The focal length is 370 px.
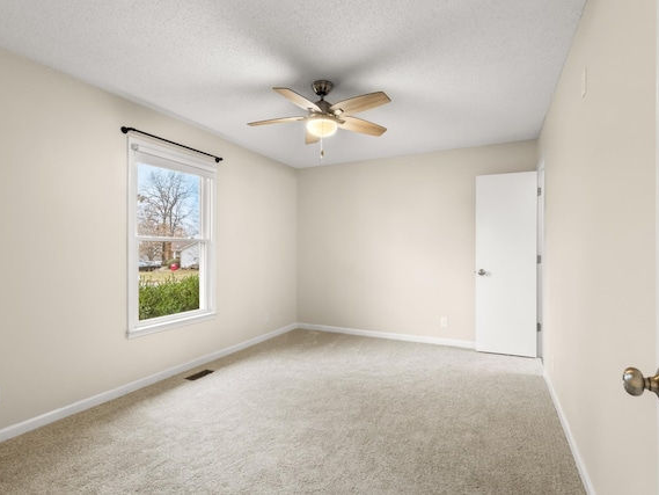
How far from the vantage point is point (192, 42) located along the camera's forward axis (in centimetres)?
235

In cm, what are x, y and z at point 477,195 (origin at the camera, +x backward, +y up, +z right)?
(-453, 64, 181)

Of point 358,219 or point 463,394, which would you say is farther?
point 358,219

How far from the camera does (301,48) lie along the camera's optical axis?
7.93 ft

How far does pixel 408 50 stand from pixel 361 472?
2634mm

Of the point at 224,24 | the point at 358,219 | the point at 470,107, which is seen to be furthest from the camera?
the point at 358,219

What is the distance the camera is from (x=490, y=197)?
4471mm

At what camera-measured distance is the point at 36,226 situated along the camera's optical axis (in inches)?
101

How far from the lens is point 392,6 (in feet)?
6.63

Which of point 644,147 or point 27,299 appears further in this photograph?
point 27,299

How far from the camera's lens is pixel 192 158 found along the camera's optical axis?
12.7 ft

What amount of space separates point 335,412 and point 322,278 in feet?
9.79

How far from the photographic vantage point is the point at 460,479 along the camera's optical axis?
202 cm

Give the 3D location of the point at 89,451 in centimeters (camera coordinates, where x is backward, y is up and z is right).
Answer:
(-226, -127, -149)

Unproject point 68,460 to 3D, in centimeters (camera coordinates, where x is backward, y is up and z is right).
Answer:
(-216, -127, -156)

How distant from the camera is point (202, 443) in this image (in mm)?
2368

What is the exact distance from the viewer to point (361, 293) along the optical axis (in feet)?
17.9

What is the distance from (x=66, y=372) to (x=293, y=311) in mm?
3398

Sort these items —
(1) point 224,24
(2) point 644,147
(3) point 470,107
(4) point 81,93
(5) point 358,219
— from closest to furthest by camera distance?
(2) point 644,147, (1) point 224,24, (4) point 81,93, (3) point 470,107, (5) point 358,219

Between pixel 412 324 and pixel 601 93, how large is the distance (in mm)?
3812

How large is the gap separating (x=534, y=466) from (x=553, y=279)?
1550mm

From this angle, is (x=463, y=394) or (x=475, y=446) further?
(x=463, y=394)

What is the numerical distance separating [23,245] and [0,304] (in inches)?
16.2
